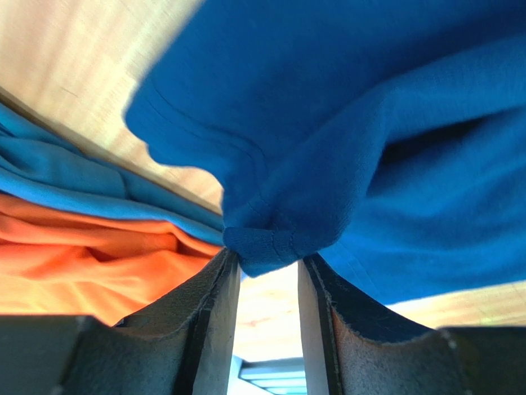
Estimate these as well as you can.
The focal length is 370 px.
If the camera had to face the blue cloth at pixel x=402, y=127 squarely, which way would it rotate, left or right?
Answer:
right
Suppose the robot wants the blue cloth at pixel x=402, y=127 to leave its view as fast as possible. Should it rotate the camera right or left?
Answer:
left
